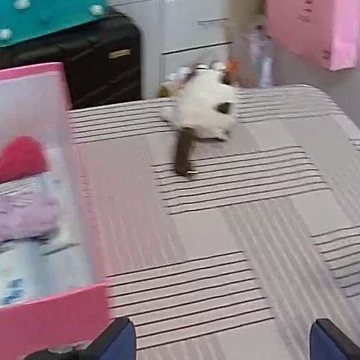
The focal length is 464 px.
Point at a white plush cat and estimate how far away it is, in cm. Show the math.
Position in the image: (207, 111)
Endpoints: (175, 98), (217, 139)
Span in pixels = √((217 - 175)² + (139 - 98)²) = 59 px
True span ≈ 6.7 cm
Distance = focal length × true span / span in pixels = 464 × 6.7 / 59 = 52.7 cm
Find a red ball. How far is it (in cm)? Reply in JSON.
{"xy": [22, 157], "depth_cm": 43.7}
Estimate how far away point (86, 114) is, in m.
0.554
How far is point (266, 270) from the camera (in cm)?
41.2
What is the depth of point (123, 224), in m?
0.434
